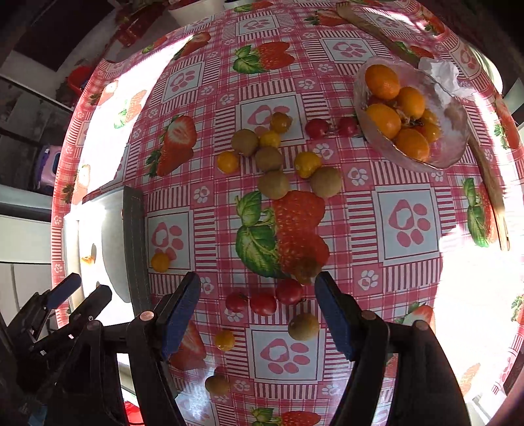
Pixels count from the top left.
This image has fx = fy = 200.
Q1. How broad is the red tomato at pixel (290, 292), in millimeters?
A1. 23

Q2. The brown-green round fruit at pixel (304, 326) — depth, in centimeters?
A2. 14.5

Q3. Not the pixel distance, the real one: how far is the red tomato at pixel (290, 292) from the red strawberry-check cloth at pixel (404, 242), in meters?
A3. 0.115

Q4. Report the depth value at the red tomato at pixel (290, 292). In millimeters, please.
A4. 154

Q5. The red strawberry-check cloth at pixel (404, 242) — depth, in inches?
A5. 5.8

